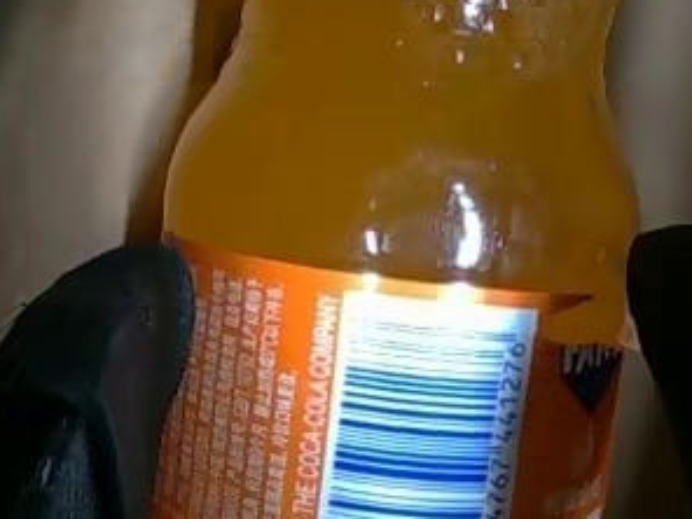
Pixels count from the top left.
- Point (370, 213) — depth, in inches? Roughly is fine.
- 4 inches
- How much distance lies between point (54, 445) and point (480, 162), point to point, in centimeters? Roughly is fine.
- 5 centimeters
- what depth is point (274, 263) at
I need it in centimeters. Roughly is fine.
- 10 centimeters
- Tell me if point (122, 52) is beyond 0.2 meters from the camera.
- no
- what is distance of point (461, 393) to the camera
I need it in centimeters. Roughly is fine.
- 10 centimeters
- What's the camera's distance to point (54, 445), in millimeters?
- 63 millimeters
